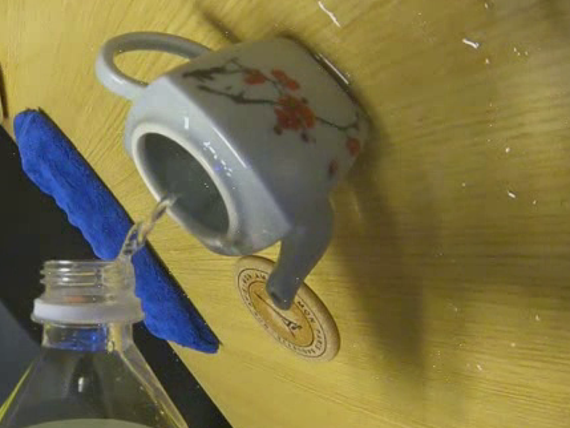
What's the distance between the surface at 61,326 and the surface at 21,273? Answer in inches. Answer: Approx. 20.2in.
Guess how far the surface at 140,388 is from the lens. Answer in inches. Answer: Approx. 3.6in.
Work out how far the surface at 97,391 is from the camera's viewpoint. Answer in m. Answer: Approx. 0.083m.
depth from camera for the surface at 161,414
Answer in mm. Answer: Approx. 93mm.
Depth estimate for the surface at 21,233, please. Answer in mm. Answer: Approx. 497mm.
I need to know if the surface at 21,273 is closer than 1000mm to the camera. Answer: Yes.
